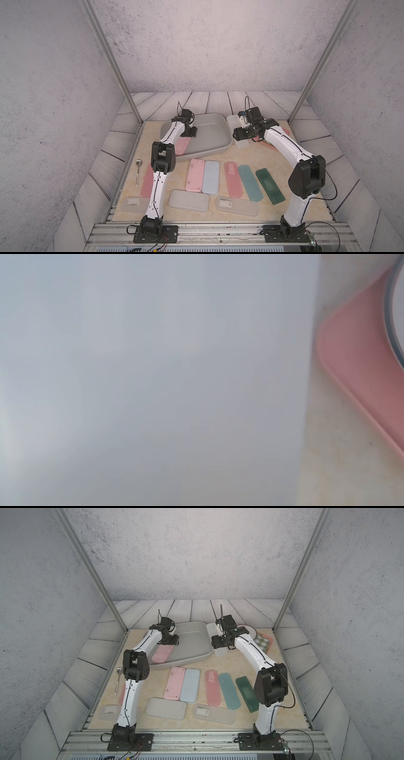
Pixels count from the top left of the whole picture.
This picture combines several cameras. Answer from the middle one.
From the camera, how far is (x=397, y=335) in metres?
0.283

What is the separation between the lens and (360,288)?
0.313m

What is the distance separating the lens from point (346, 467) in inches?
10.90

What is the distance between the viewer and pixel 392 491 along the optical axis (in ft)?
0.896

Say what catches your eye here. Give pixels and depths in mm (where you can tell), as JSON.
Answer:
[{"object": "pink tray", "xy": [391, 416], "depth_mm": 284}, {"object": "frosted white pencil case", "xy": [132, 351]}]

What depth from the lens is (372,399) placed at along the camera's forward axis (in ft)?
0.943

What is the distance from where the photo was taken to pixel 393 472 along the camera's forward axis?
0.907 ft

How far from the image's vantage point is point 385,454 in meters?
0.280
